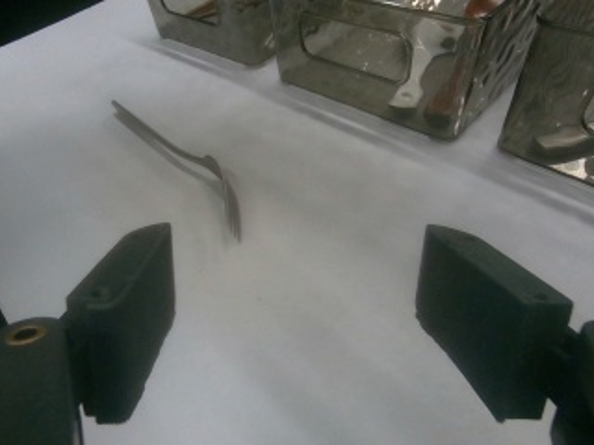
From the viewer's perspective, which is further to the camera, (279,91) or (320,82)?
(279,91)

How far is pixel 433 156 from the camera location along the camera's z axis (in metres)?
0.26

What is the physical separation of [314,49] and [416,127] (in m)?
0.09

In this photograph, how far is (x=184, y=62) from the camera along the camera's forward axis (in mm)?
371

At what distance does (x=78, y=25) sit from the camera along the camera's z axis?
460 mm

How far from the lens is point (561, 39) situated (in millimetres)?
194

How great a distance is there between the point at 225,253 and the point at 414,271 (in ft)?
0.32

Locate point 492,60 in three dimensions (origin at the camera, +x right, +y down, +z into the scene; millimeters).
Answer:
(111, -93, 240)

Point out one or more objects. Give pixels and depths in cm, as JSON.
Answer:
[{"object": "fork", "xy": [214, 167], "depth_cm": 26.6}]

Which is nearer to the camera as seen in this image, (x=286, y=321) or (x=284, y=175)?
(x=286, y=321)

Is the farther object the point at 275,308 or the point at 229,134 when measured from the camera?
the point at 229,134

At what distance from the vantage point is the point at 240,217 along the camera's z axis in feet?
0.78

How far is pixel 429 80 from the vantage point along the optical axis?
0.779ft

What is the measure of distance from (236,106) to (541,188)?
0.690 feet

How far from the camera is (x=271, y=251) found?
21.9cm

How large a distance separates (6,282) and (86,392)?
205 mm

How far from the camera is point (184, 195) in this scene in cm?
25.3

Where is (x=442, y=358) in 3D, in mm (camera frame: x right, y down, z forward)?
(61, 57, 175)
